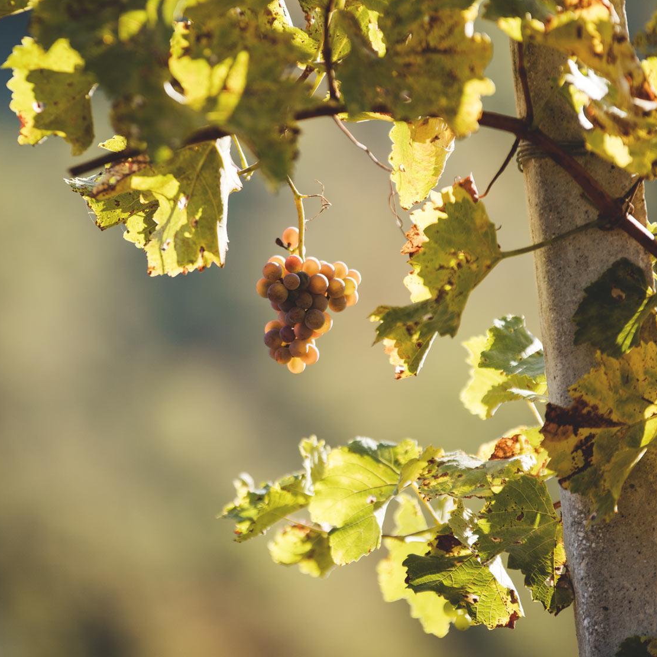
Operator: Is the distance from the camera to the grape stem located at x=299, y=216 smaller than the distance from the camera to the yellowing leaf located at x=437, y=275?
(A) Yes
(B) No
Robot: B
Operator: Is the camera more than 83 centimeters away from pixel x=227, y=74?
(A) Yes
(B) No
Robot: B
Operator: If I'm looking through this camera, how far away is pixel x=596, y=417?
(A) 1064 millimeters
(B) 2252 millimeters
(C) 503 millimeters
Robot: C
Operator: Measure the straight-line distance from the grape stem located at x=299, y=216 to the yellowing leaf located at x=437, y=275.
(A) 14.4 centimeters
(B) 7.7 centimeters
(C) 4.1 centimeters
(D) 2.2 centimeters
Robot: A
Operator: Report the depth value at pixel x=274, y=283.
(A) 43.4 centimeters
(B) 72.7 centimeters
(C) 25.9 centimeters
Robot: B
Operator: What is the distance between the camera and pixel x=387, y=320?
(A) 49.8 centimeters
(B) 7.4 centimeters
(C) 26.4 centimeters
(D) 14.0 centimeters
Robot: A
